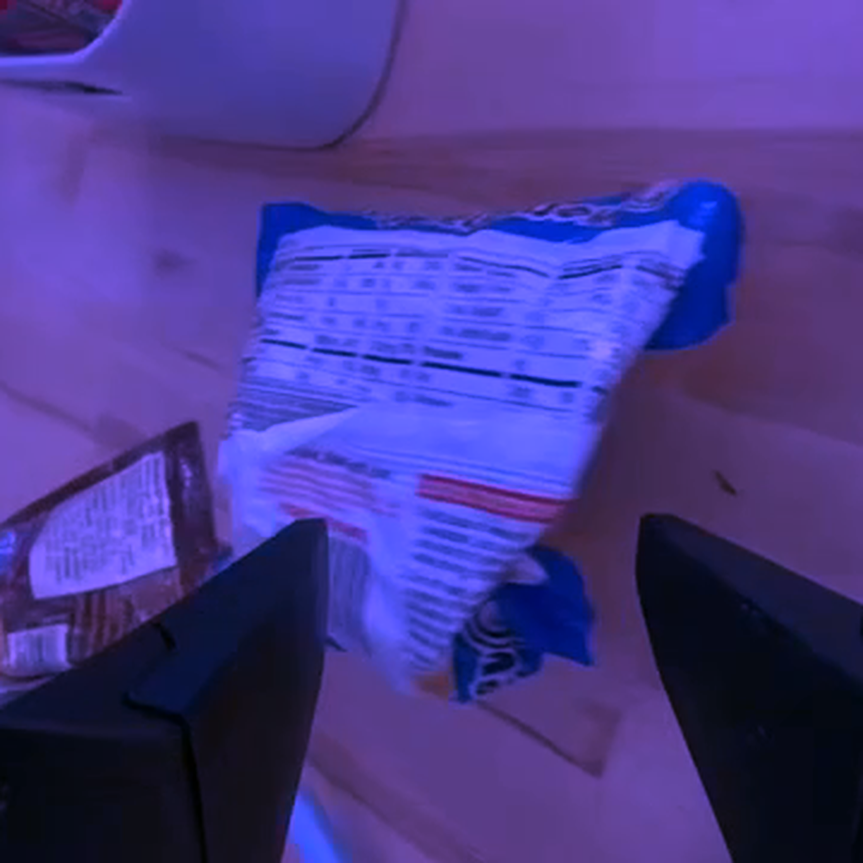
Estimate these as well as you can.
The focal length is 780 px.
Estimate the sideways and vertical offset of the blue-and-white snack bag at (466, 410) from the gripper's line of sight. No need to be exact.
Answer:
0 centimeters left, 1 centimeter up
